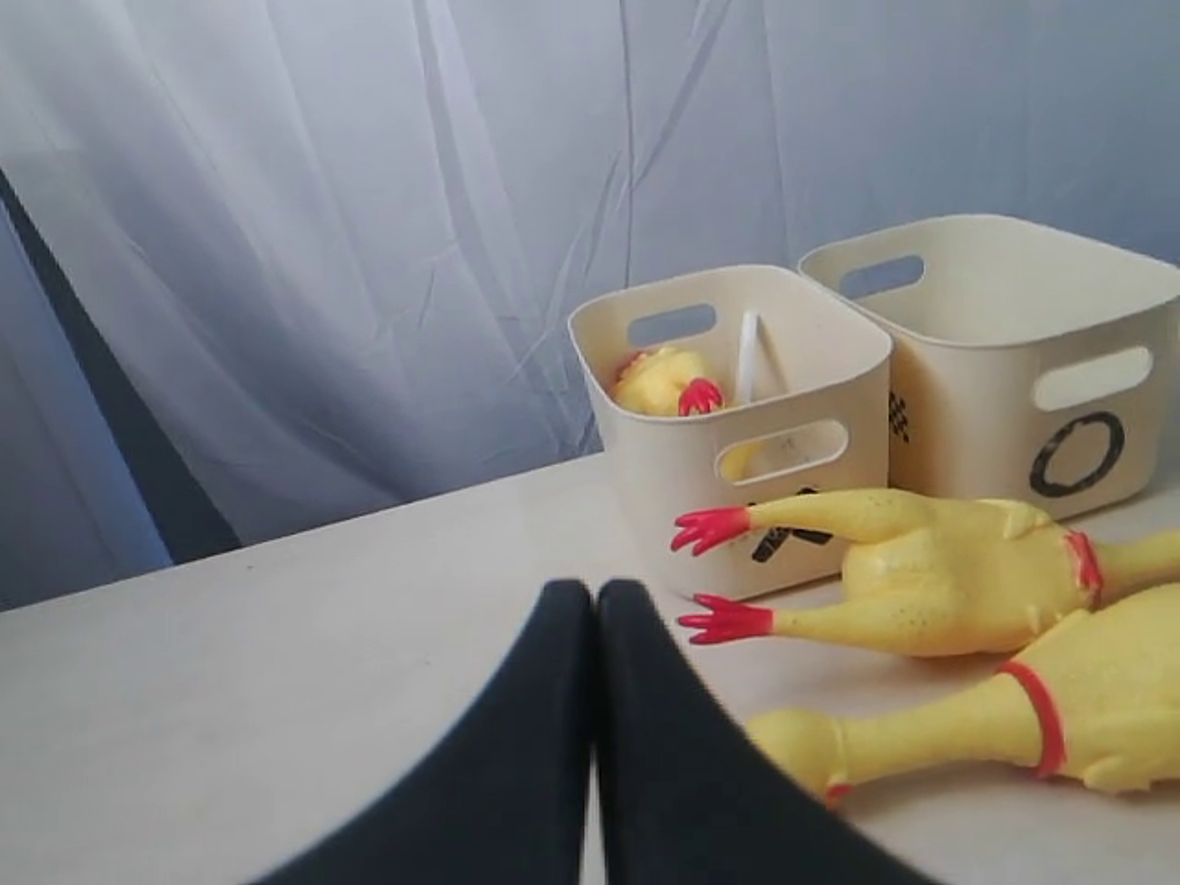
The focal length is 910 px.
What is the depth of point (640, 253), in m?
0.88
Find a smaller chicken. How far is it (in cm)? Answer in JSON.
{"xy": [948, 576], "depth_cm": 47.8}
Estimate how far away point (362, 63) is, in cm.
76.8
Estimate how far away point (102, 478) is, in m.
1.02
